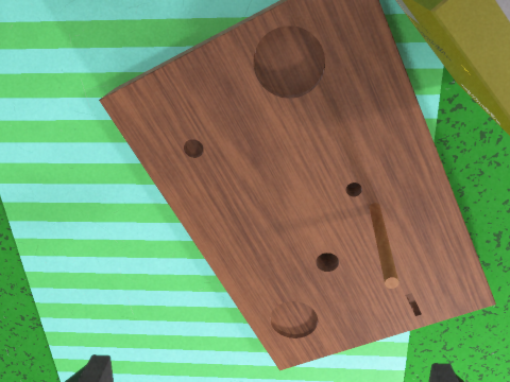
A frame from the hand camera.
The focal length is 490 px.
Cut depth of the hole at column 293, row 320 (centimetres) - 0.4 cm
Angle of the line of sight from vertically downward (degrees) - 28 degrees
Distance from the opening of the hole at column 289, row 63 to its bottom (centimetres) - 0.6 cm
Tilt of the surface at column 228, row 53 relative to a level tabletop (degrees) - 0 degrees
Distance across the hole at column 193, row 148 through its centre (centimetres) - 1.1 cm
